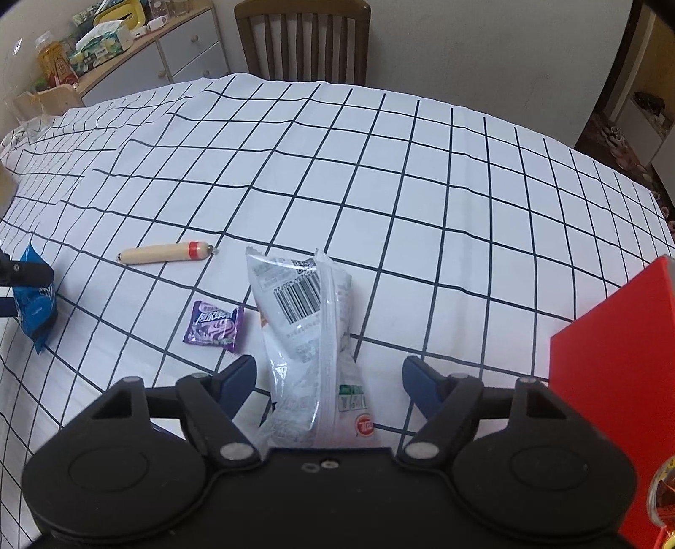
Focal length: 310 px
the spot at (215, 87) z distance from camera: 32.0 cm
3D distance between the spot at (157, 311) and the spot at (583, 352): 27.7 cm
which farther the spot at (517, 142) or the spot at (583, 352): the spot at (517, 142)
the spot at (228, 44) distance from lens: 80.9 cm
the spot at (157, 311) depth value: 20.0 cm
dist the spot at (509, 317) to the spot at (215, 87): 40.4 cm
the spot at (122, 110) behind the spot at (509, 317) (depth): 16.2 cm
